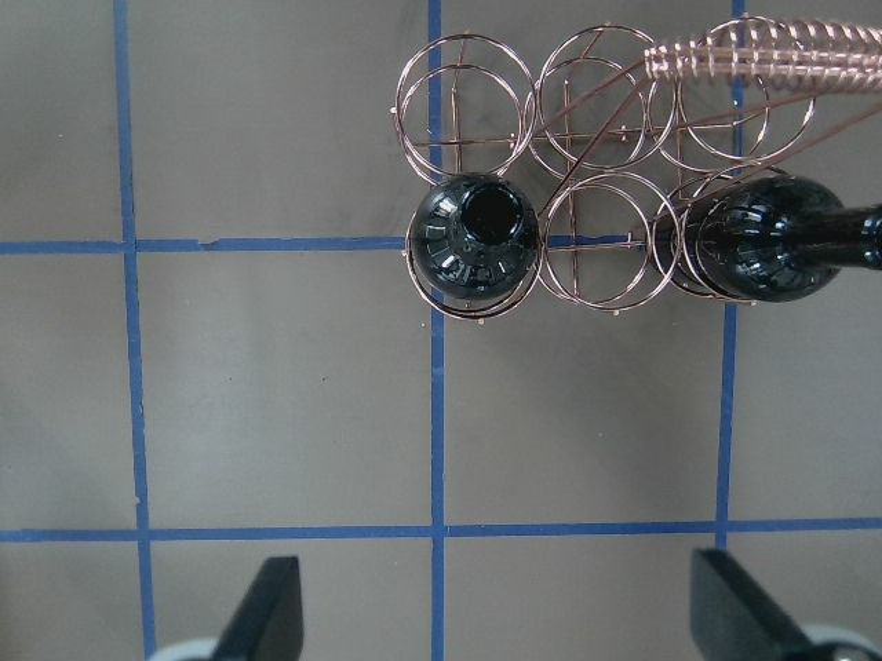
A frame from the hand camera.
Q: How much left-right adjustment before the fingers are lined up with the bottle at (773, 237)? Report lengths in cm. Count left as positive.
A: -16.4
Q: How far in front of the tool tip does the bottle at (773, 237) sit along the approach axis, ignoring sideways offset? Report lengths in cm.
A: 18.9
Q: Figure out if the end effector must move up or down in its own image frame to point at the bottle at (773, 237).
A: up
